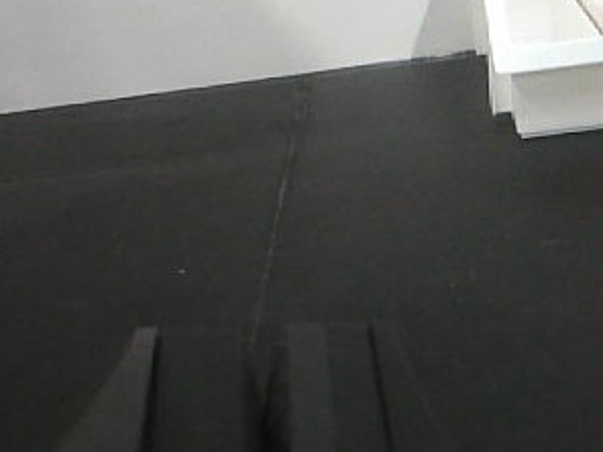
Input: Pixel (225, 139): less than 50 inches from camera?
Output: yep
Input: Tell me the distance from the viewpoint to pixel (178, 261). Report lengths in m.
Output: Its depth is about 0.581 meters.
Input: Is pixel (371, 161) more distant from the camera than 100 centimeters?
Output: nope
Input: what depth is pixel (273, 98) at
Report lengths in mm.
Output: 813 millimeters.
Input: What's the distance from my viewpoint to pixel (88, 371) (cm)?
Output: Roughly 49.2 centimeters.
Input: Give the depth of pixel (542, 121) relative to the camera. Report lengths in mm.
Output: It's about 643 millimeters away.
